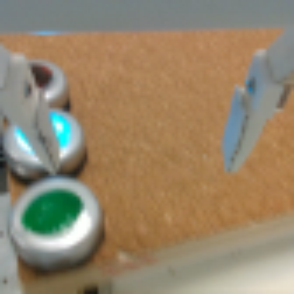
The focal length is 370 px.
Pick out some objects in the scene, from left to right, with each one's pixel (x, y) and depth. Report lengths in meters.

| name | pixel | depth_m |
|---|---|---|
| blue silver round button | [19, 152] | 0.305 |
| green silver round button | [57, 225] | 0.267 |

